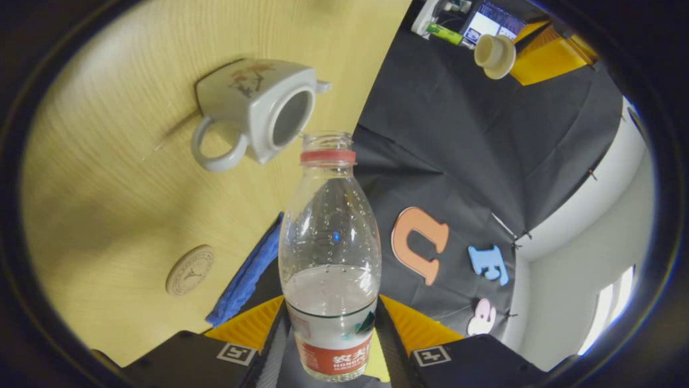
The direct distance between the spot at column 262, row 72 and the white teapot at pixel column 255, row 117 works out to 3 cm.
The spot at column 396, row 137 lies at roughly 99 cm from the camera.
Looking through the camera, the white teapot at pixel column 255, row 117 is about 7 cm away.
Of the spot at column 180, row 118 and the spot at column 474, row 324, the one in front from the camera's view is the spot at column 180, row 118.
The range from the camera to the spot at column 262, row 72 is 8 cm.
